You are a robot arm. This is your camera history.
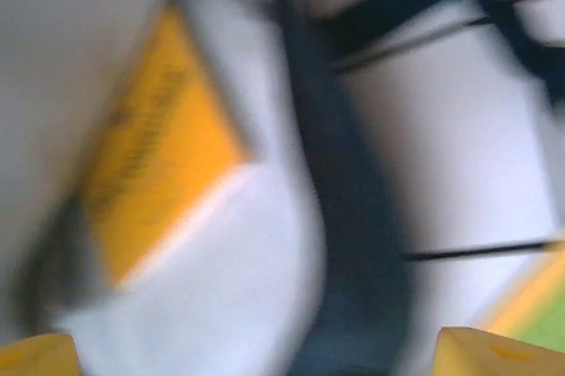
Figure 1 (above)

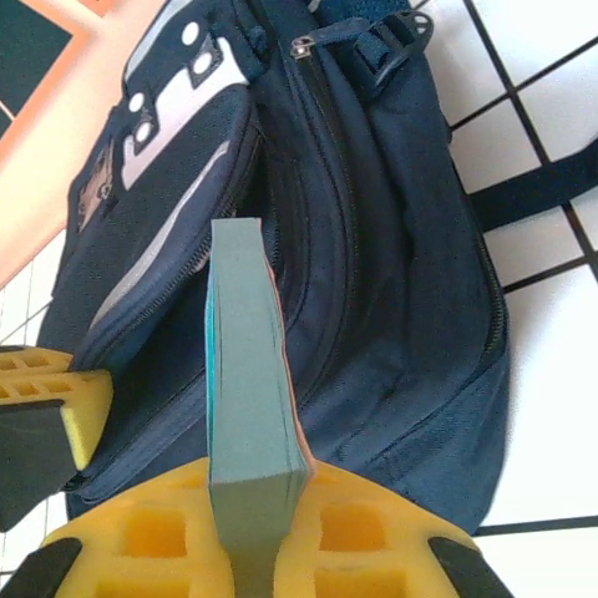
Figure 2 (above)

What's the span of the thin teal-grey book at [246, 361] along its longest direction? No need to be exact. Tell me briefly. My estimate is 66 mm.
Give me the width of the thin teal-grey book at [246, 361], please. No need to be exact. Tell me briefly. Around 13 mm, I'd say.
